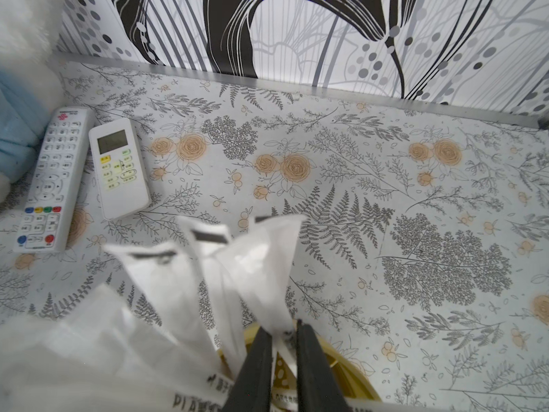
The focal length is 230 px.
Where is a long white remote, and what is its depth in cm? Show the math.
Pixel: (44, 229)
Opposite edges: (38, 252), (72, 107)
Size in the image = sqrt((72 - 38)^2 + (252 - 107)^2) = 149 px
True size: about 17.8 cm
Distance = focal length * true size / size in the image = 230 * 17.8 / 149 = 27.5 cm
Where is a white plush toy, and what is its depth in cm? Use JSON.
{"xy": [10, 89], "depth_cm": 24.9}
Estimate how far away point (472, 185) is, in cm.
30.9
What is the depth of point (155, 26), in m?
0.334
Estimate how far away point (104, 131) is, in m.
0.306
